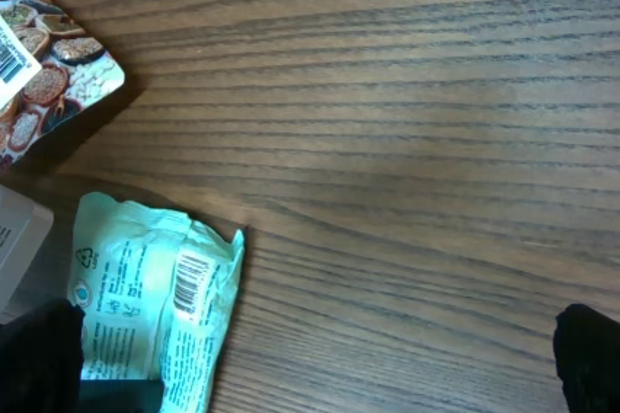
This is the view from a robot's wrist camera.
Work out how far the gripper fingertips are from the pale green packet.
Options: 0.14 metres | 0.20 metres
0.14 metres
